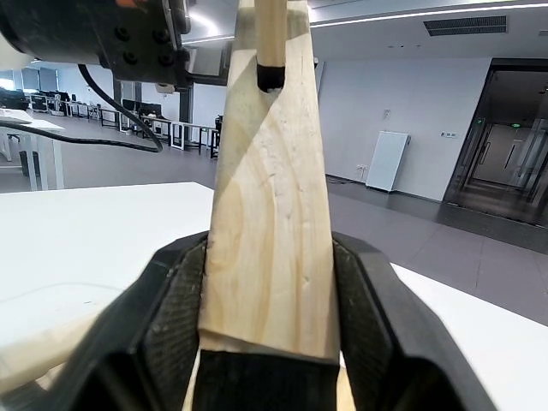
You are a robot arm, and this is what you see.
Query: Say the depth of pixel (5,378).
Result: 16.1 centimetres or so.
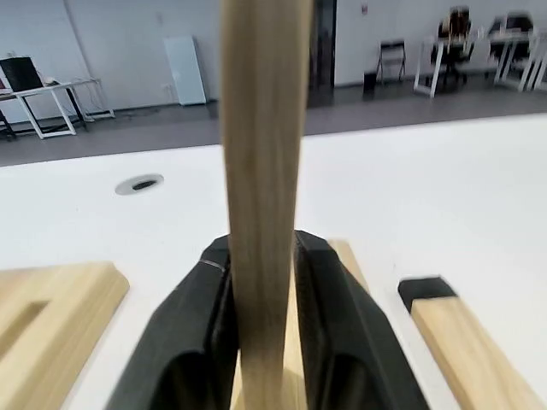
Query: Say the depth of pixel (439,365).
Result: 11.2 centimetres or so.
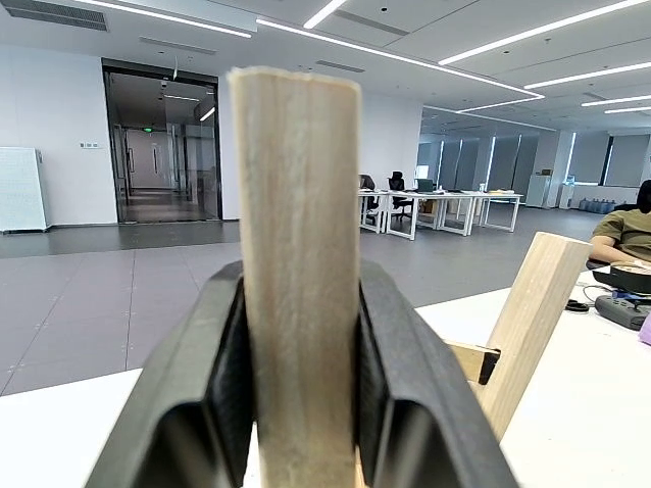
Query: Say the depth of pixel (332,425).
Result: 7.0 centimetres or so.
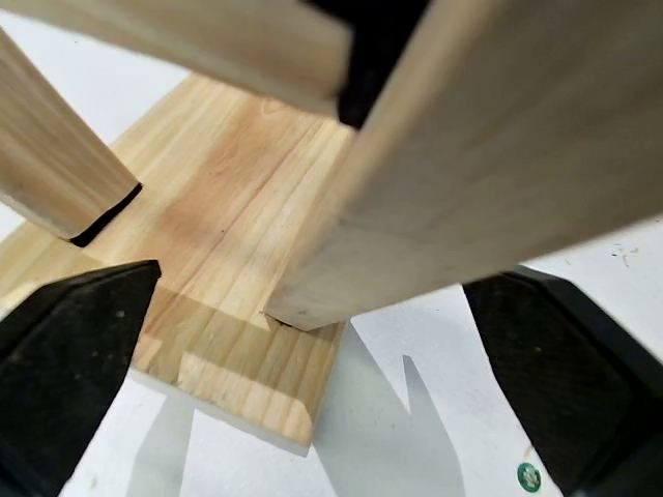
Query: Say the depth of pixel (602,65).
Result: 2.4 centimetres or so.
